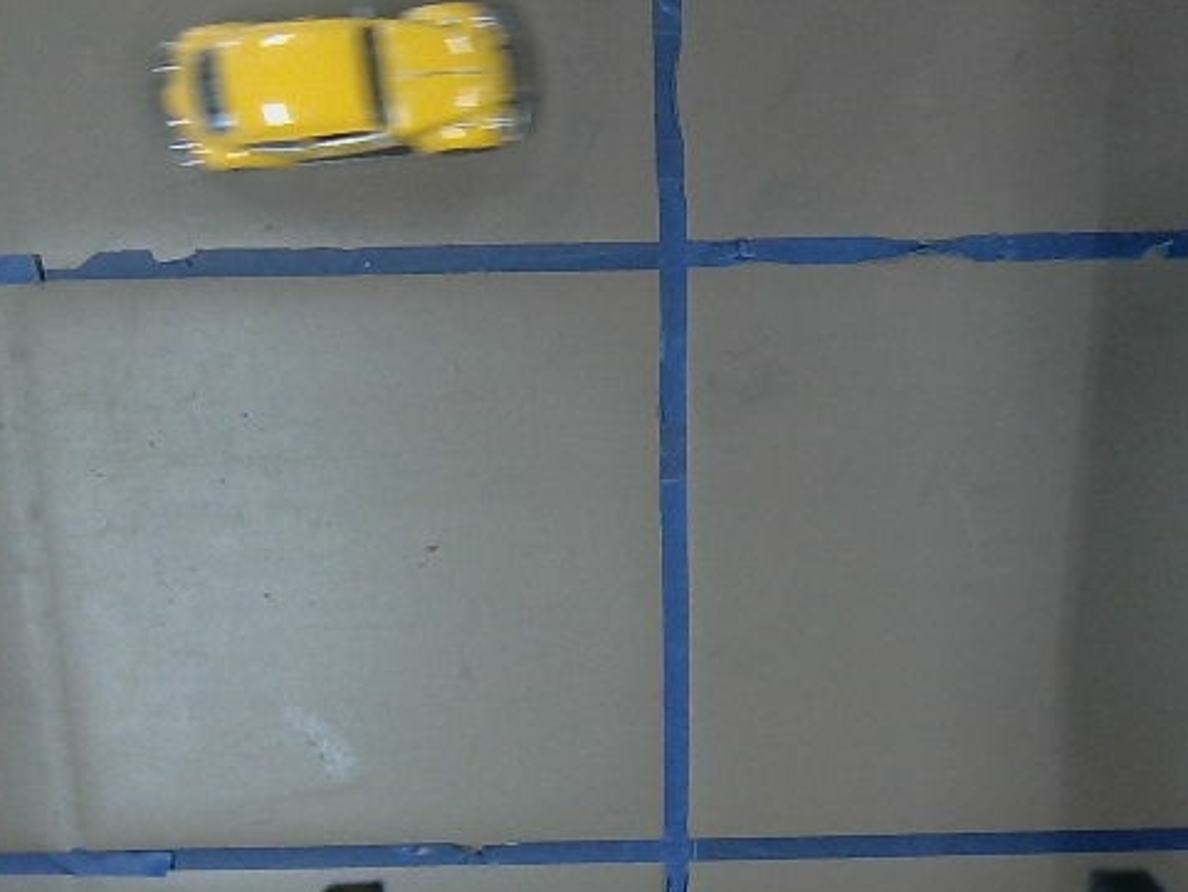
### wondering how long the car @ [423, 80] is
roughly 12.7 cm

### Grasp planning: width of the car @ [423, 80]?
roughly 4.5 cm

